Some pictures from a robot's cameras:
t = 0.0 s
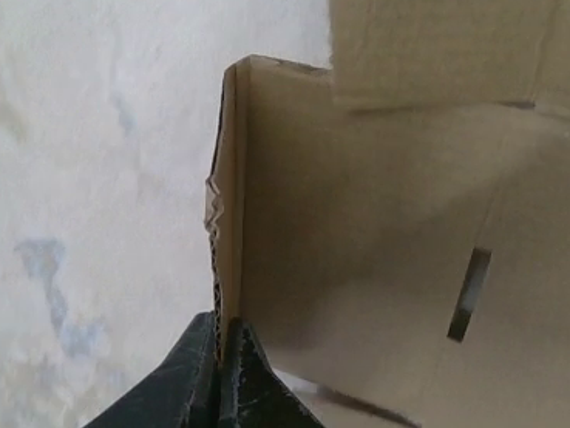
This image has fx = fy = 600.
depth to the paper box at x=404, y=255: 15.3 cm
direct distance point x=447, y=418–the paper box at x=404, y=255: 4.9 cm
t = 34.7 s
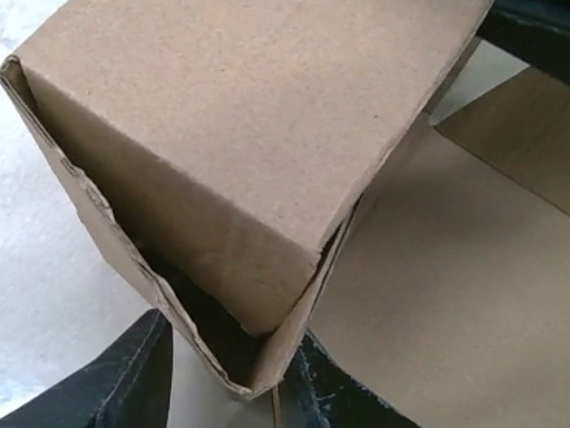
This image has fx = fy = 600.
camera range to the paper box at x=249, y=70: 9.5 cm
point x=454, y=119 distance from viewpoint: 21.6 cm
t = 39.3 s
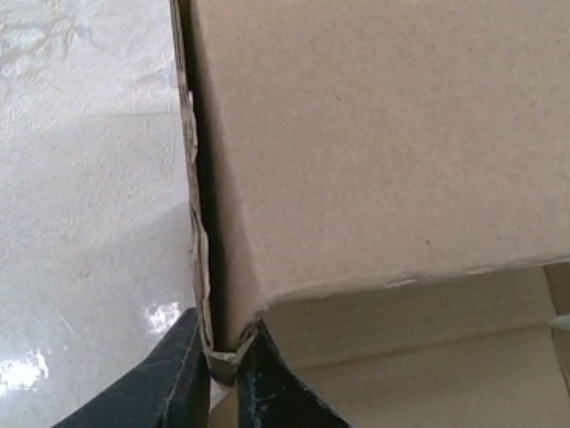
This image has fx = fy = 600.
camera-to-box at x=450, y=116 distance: 8.8 cm
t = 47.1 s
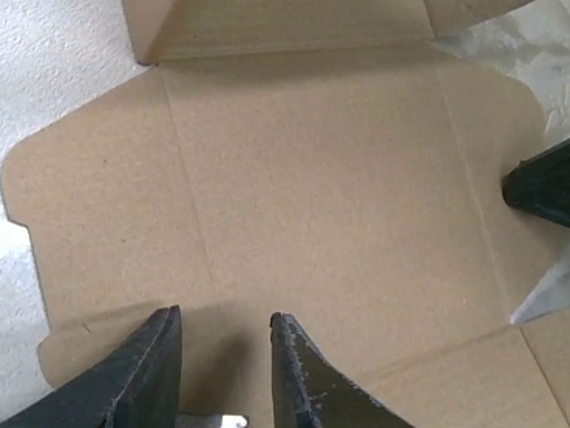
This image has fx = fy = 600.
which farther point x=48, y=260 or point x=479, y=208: Point x=479, y=208
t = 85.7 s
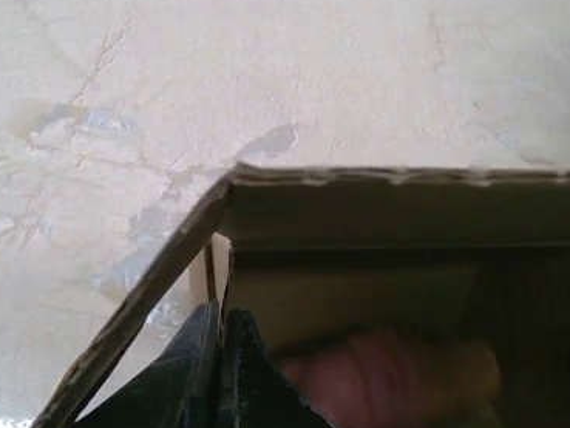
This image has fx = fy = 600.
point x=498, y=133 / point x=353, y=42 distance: 8.7 cm
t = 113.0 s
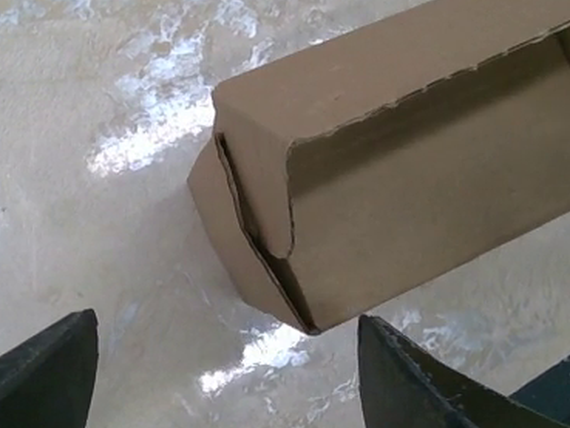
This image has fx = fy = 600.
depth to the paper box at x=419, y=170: 16.9 cm
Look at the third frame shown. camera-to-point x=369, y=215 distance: 8.1 cm
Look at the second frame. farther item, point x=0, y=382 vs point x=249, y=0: Point x=0, y=382
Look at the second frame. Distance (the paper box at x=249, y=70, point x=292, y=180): 2.0 cm
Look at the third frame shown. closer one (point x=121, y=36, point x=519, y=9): Point x=519, y=9
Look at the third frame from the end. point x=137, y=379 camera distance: 9.8 cm
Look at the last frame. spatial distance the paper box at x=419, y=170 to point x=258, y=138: 6.0 cm
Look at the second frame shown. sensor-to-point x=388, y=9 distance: 9.6 cm
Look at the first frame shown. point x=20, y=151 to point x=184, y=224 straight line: 8.7 cm
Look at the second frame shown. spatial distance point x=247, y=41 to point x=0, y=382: 12.6 cm
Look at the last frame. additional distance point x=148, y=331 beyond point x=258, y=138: 12.2 cm
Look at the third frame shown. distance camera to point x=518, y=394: 18.6 cm
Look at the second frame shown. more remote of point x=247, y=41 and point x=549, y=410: Point x=549, y=410
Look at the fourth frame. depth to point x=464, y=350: 19.2 cm
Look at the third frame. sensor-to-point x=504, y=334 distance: 19.3 cm
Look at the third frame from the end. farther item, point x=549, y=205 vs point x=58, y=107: Point x=549, y=205
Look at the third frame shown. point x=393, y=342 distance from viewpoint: 18.6 cm
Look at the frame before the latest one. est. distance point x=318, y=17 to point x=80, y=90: 12.9 cm
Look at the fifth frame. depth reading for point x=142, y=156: 26.6 cm
